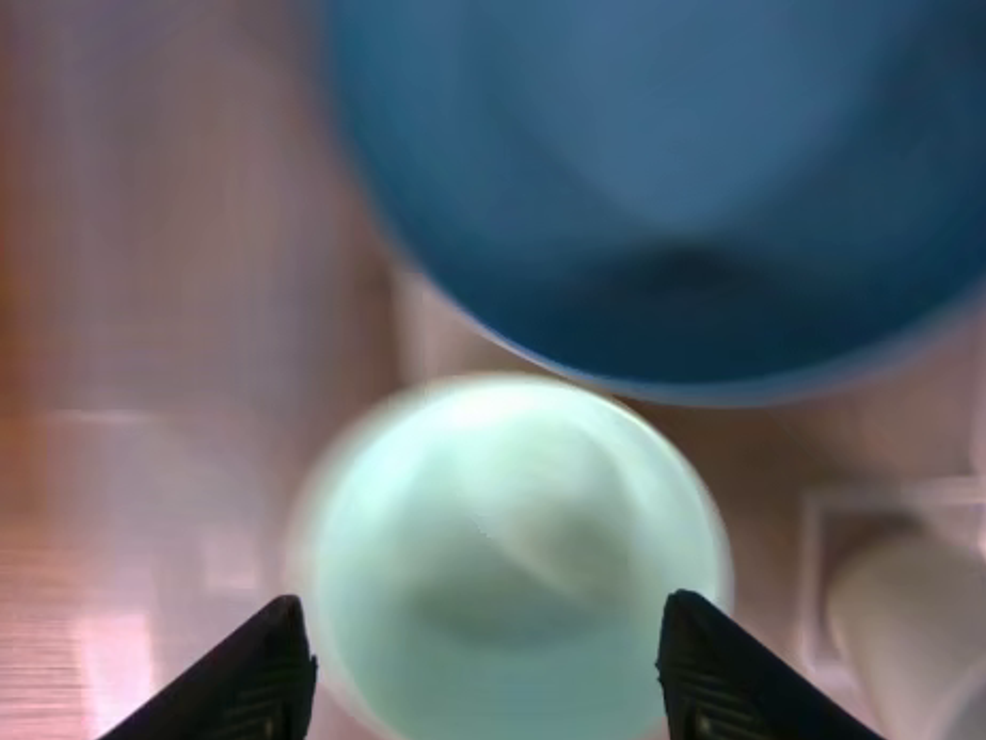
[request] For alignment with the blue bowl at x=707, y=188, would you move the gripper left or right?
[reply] Right
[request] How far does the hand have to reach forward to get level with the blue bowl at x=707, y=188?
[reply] 0.152 metres
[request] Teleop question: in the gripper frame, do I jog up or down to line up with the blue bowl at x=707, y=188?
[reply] Up
